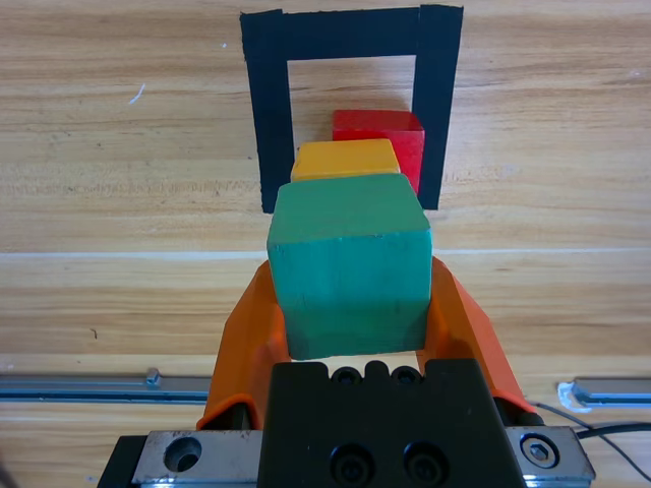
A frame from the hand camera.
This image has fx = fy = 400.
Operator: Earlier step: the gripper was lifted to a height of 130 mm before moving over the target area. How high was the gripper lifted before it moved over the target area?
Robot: 130 mm
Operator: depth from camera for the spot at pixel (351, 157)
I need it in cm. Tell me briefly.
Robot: Depth: 15 centimeters.
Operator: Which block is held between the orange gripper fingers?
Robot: the green block
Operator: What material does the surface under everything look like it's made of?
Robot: wood
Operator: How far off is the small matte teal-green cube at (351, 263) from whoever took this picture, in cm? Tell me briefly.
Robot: Looks like 11 centimeters.
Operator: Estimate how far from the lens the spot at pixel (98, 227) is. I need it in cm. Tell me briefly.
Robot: Looks like 25 centimeters.
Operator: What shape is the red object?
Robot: a cube-like block
